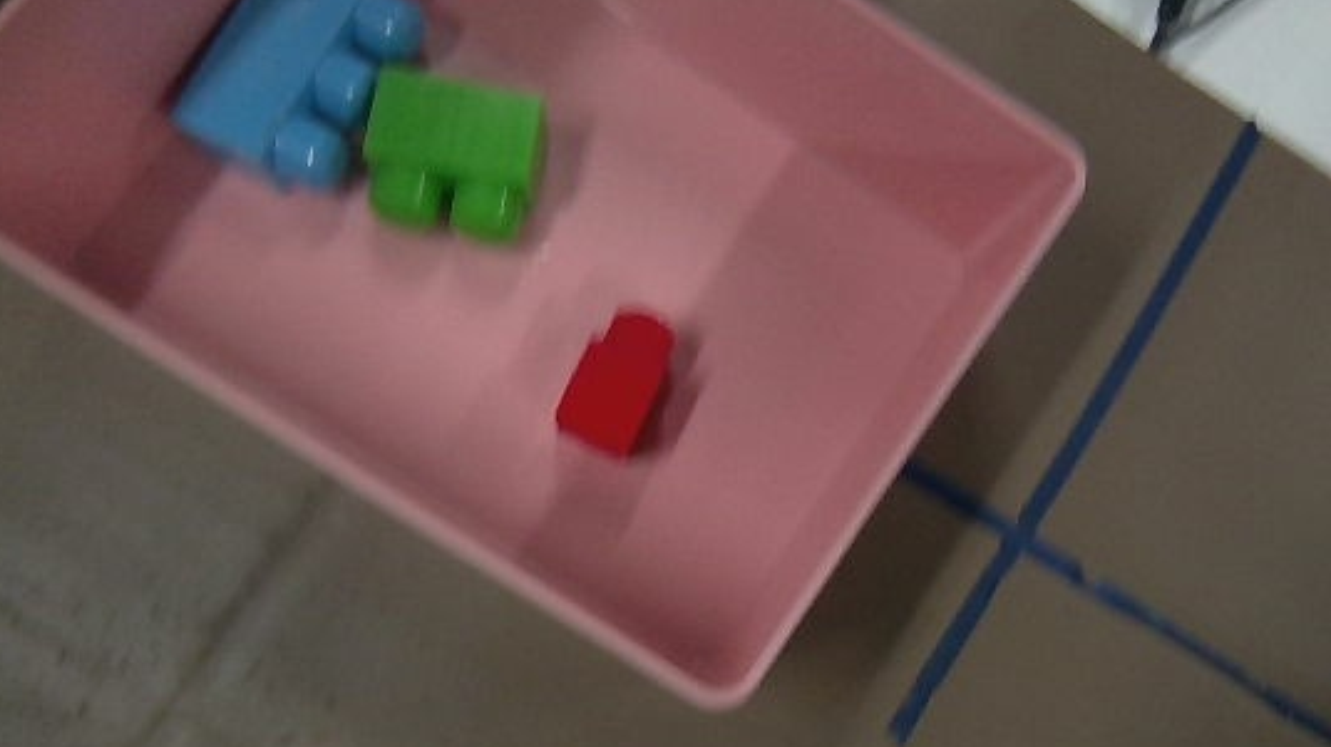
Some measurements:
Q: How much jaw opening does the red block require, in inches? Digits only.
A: 1.3
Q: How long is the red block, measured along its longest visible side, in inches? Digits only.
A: 2.2
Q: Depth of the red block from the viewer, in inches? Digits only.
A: 17.6
